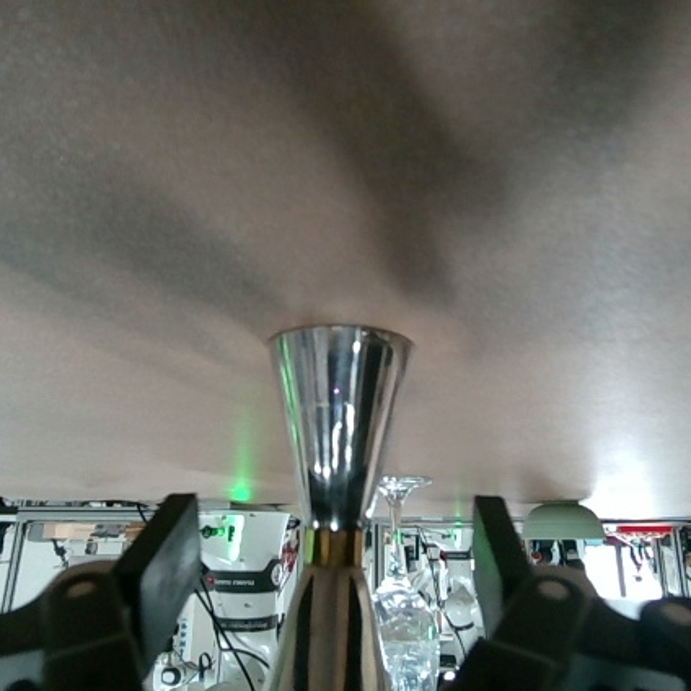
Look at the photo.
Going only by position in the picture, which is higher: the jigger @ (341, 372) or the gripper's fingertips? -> the jigger @ (341, 372)
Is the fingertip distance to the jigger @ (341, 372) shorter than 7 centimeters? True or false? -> true
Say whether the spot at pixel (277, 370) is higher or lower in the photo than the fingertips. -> higher
